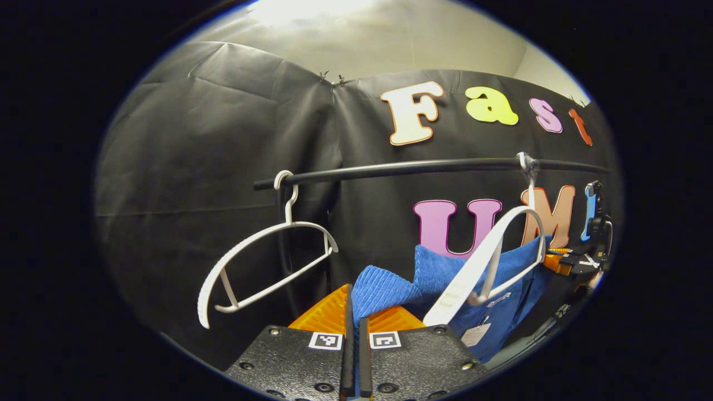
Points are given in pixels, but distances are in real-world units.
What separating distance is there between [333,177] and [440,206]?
45.3 cm

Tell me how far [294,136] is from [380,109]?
15.13 inches

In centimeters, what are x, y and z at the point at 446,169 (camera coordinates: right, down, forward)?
(10.7, -4.5, 18.8)

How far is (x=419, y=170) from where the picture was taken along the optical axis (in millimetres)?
197

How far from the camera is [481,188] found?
0.481 m

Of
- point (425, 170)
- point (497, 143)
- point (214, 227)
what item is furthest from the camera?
point (497, 143)

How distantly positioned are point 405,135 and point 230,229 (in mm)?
634

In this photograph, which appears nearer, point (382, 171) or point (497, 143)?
point (382, 171)

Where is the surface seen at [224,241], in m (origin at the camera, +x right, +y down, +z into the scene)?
(-0.268, 0.089, 0.282)

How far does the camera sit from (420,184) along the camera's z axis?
22.61 inches

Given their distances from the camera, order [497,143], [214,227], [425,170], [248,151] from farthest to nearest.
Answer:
[497,143]
[248,151]
[214,227]
[425,170]

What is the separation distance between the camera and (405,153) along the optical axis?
1.949 feet

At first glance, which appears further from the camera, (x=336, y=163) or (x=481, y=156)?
(x=336, y=163)

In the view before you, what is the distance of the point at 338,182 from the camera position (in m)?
0.675

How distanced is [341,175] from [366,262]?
506mm

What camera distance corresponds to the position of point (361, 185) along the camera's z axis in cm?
65.6

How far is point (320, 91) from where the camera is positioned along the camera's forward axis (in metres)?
0.647

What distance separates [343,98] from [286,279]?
86.8 centimetres

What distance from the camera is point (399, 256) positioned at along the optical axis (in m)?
0.593

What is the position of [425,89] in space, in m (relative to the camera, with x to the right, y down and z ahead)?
(0.283, -0.520, 0.540)

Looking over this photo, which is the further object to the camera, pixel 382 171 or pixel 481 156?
pixel 481 156

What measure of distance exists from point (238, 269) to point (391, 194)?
53.1cm

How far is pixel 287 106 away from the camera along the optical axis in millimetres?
483
